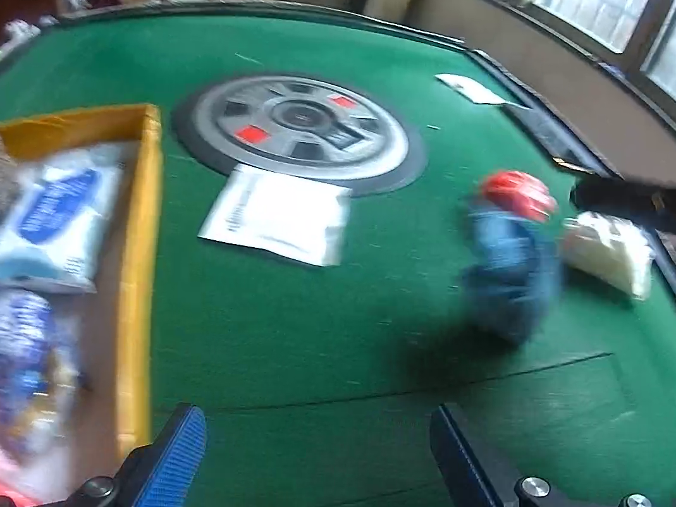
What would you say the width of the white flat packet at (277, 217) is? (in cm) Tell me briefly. The white flat packet at (277, 217) measures 8.2 cm across.
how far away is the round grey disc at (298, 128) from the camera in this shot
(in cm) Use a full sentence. The camera sees the round grey disc at (298, 128) at a depth of 30.0 cm.
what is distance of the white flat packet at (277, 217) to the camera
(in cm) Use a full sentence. The z-distance from the camera to the white flat packet at (277, 217) is 23.1 cm.
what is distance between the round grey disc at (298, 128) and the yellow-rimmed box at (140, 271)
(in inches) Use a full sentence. The real-world distance between the round grey disc at (298, 128) and the yellow-rimmed box at (140, 271) is approximately 8.0 in.
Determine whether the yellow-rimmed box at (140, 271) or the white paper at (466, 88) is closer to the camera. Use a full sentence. Of the yellow-rimmed box at (140, 271) and the white paper at (466, 88), the lower depth value goes to the yellow-rimmed box.
